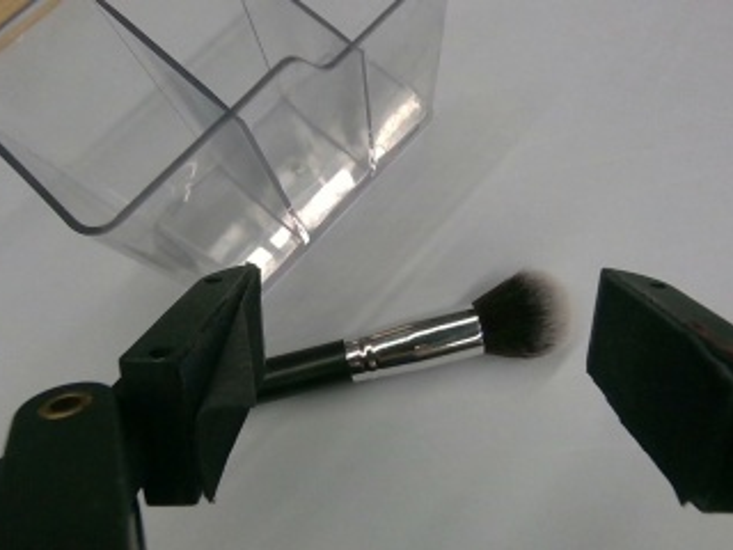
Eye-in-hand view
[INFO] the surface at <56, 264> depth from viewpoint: 8.5 in
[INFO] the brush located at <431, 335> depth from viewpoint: 7.2 in
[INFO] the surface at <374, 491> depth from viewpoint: 7.3 in
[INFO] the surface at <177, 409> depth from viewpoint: 2.7 in
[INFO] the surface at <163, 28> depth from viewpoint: 9.5 in
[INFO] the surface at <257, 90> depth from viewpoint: 4.5 in
